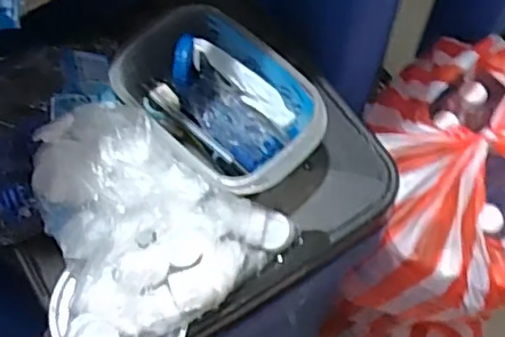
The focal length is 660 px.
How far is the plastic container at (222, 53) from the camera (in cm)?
56.1
